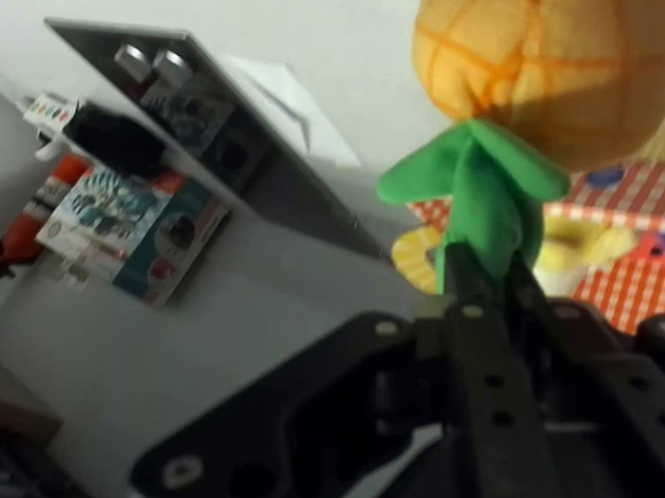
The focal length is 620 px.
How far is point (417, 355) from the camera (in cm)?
12.1
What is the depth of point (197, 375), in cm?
113.3
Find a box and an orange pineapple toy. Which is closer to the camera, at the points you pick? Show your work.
Box: pixel (130, 229), depth ≈ 115.9 cm
Orange pineapple toy: pixel (564, 8), depth ≈ 13.9 cm
Compare the depths: 13.9 < 115.9
Closer: orange pineapple toy
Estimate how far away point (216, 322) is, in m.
1.172
